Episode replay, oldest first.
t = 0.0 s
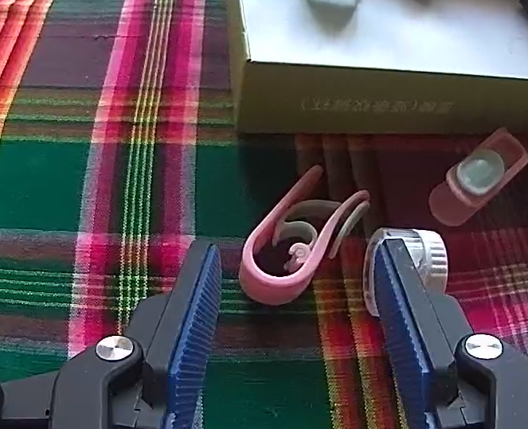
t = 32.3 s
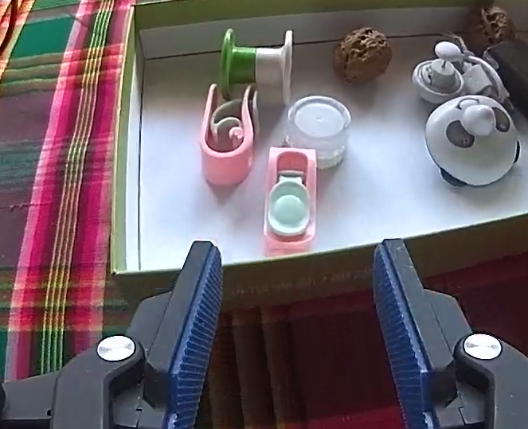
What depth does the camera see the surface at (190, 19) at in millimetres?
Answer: I'd say 233mm.
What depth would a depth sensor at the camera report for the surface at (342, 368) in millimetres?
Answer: Somewhere near 163mm.
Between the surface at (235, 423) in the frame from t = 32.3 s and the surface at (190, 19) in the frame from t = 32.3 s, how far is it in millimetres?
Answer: 188mm or so.
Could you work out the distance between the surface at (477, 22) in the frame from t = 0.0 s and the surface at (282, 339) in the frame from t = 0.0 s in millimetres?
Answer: That's roughly 203mm.
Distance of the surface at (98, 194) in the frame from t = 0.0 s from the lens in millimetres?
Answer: It's roughly 162mm from the lens.
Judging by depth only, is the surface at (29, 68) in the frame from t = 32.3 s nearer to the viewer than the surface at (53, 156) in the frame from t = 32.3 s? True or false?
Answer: False
